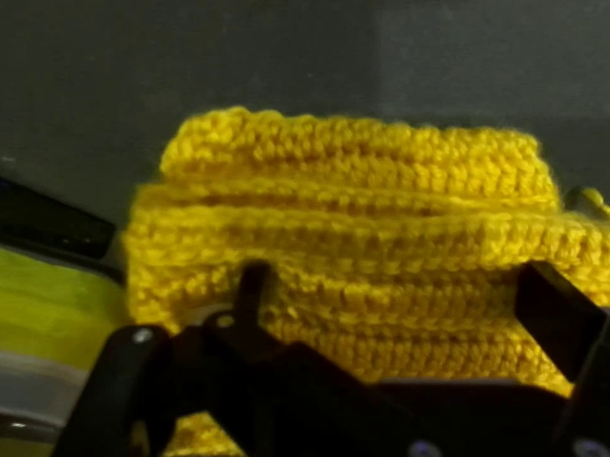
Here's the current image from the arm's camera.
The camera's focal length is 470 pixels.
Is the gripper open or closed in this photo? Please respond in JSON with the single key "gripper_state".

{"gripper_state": "open"}

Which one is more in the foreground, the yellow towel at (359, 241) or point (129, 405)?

Point (129, 405).

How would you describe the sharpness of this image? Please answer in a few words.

Somewhat soft and slightly blurred.

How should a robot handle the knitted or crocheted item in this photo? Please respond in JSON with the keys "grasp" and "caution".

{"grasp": "Pinch a fold of the fabric between the fingers and lift it slowly.", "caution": "Avoid snagging or pulling the loops of yarn."}

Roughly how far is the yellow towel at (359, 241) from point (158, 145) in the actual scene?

77 millimeters.

